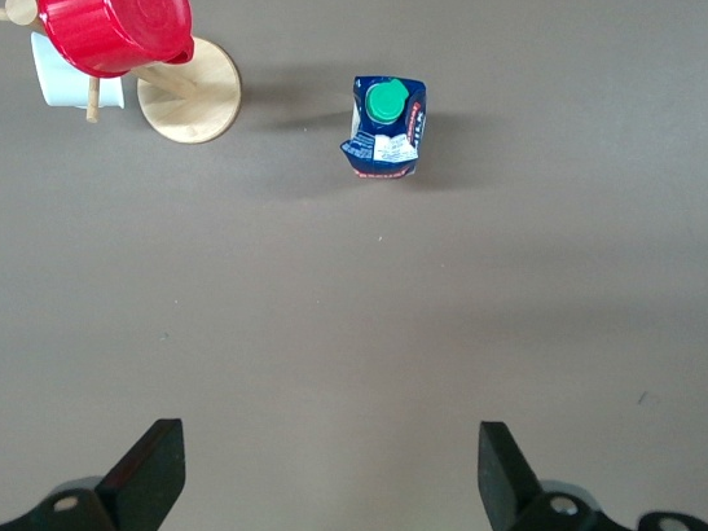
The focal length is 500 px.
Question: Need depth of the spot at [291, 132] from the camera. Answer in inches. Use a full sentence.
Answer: The z-distance from the camera to the spot at [291, 132] is 24.0 in.

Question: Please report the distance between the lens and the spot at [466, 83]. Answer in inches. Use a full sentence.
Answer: From the viewpoint of this photo, the spot at [466, 83] is 23.1 in away.

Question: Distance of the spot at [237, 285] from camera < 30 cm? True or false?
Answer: False.

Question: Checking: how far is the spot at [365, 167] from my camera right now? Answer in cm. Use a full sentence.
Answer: The distance between the lens and the spot at [365, 167] is 43.5 cm.

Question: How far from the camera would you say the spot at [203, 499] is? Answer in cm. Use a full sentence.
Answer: The spot at [203, 499] lies at roughly 69.7 cm from the camera.

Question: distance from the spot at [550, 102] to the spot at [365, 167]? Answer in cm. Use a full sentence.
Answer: The vector from the spot at [550, 102] to the spot at [365, 167] has a length of 28.8 cm.

